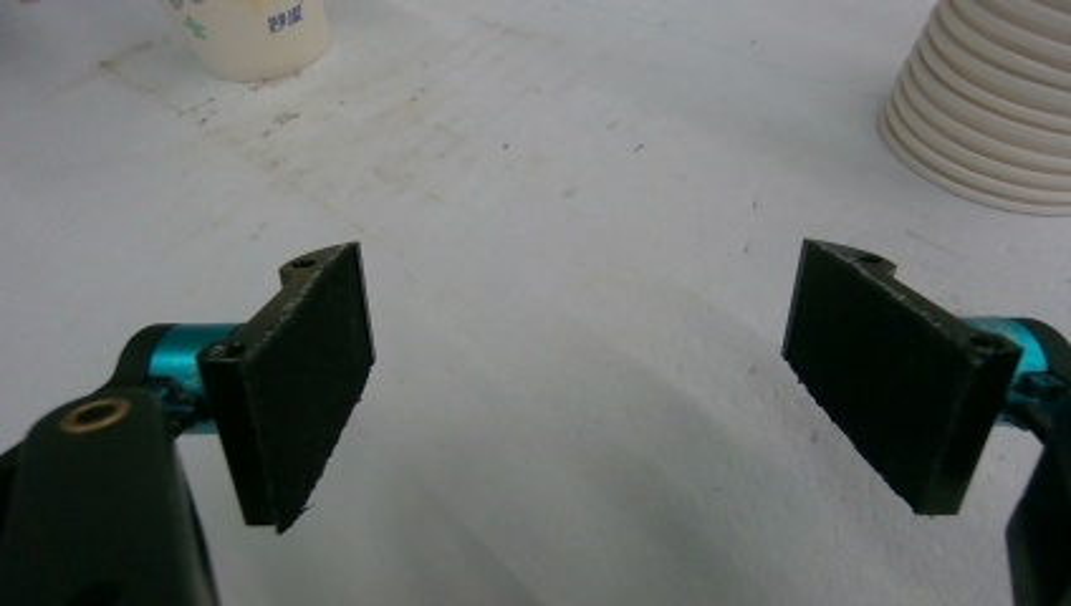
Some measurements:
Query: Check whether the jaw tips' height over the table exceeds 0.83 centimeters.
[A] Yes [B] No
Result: A
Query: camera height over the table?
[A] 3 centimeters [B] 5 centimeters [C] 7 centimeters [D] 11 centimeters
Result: D
